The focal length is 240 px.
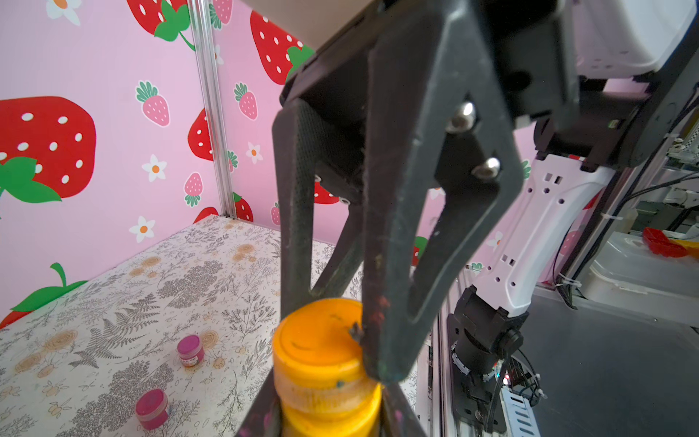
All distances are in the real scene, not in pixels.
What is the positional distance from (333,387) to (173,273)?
25.25 inches

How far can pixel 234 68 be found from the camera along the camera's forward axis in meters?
0.651

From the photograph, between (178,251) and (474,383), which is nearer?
(474,383)

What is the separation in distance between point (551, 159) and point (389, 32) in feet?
1.055

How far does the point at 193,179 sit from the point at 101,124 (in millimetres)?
238

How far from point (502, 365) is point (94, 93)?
87.6cm

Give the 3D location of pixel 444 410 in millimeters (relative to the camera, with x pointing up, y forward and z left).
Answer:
(-258, 364, -155)

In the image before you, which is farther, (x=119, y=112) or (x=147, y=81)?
(x=147, y=81)

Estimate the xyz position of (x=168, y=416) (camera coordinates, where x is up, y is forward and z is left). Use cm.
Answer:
(-24.2, 33.1, 23.4)

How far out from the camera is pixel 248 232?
29.07 inches

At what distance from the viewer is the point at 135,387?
360mm

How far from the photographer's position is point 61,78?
43.3 cm

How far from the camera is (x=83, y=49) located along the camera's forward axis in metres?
0.451

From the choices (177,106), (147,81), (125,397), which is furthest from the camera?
(177,106)

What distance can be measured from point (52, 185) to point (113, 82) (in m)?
0.221

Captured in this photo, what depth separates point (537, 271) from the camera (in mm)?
326

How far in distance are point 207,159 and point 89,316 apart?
18.13 inches

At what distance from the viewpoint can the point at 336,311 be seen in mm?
78

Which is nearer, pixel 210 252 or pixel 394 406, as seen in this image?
pixel 394 406

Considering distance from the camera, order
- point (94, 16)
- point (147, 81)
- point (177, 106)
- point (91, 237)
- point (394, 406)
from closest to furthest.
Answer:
point (394, 406) < point (94, 16) < point (91, 237) < point (147, 81) < point (177, 106)

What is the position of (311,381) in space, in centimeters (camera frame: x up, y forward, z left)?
(-3.6, 6.0, 0.7)

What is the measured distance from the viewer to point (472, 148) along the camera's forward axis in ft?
0.212

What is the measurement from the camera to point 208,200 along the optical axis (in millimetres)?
789
